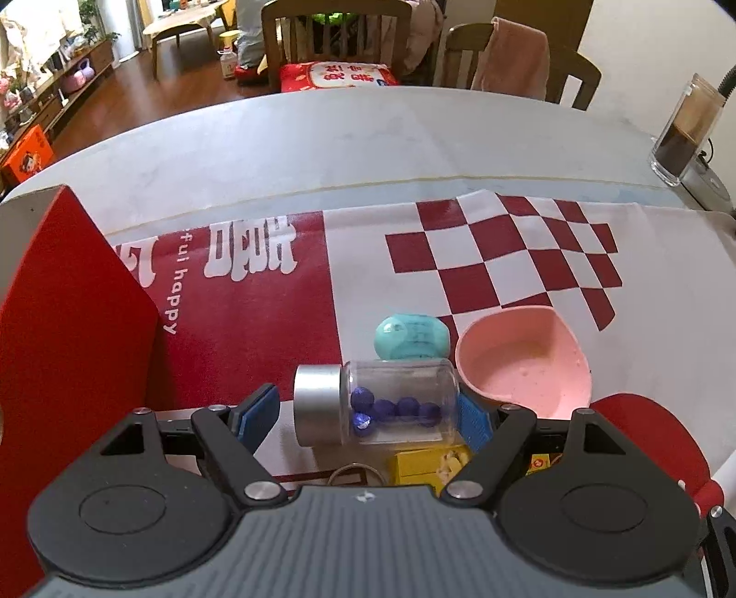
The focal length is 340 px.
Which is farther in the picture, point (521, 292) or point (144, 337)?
point (521, 292)

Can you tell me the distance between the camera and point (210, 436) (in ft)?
0.262

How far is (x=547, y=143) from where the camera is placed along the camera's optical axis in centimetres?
31.5

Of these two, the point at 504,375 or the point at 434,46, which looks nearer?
the point at 504,375

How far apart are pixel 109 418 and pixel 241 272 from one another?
4.71 inches

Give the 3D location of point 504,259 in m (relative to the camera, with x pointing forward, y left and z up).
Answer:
(0.213, -0.092, 0.031)

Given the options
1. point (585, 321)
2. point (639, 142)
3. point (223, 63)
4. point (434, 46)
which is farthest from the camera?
point (223, 63)

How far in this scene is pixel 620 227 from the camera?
0.831 ft

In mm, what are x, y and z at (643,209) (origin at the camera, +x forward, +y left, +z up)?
(272, -303, 106)

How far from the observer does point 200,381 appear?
170 mm

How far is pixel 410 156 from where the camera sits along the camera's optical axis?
27.7cm

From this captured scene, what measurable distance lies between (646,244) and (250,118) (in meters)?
0.415

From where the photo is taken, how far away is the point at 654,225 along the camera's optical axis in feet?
0.858

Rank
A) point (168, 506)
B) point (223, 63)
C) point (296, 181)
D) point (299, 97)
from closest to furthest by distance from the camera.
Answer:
point (168, 506) < point (296, 181) < point (299, 97) < point (223, 63)

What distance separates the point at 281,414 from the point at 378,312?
0.079 meters

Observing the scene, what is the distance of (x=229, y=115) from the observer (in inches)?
12.16

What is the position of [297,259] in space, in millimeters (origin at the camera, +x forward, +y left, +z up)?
(214, 42, 30)

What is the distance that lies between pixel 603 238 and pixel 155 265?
1.171 feet

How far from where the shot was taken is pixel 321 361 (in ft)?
0.592

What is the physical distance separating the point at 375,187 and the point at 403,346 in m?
0.141

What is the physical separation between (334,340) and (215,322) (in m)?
0.071

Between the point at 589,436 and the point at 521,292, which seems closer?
the point at 589,436

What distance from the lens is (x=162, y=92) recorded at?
1.916m
